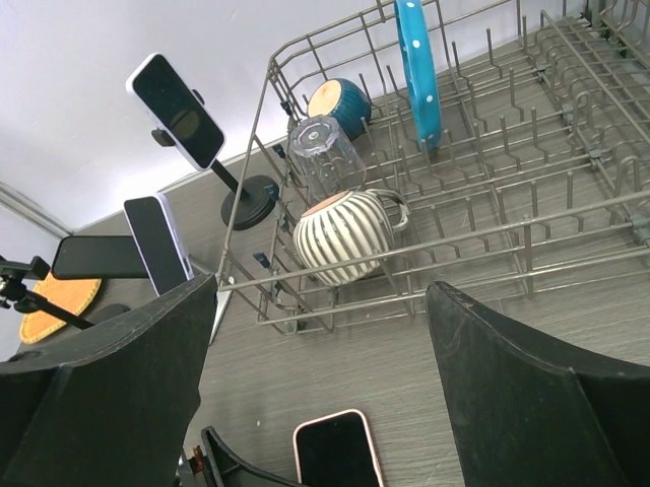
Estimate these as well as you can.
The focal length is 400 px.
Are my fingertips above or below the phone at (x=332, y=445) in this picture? above
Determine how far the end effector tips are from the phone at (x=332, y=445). 11.7 inches
